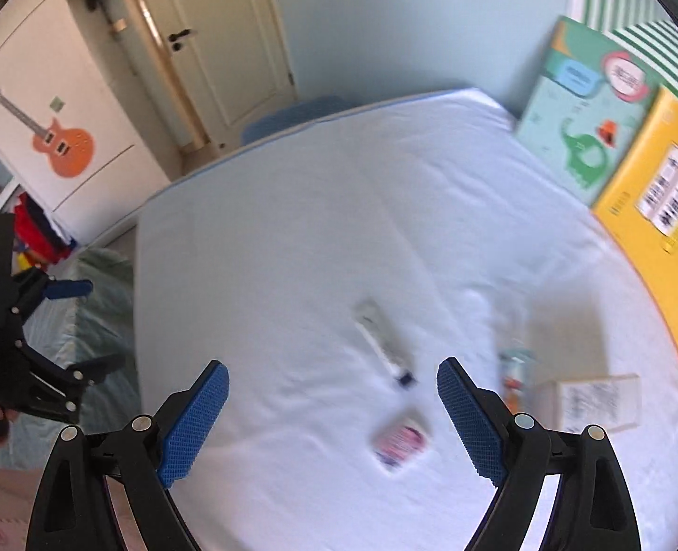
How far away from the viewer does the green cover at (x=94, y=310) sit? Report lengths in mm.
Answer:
Approx. 806 millimetres
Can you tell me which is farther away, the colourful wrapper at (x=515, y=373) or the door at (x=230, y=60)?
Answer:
The door
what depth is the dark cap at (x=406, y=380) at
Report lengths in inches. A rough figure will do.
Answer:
Approx. 9 inches
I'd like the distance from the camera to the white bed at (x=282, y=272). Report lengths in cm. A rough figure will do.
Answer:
Approx. 29 centimetres
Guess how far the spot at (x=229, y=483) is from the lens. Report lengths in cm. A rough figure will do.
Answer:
Approx. 19 centimetres
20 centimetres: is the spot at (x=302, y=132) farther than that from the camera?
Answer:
Yep
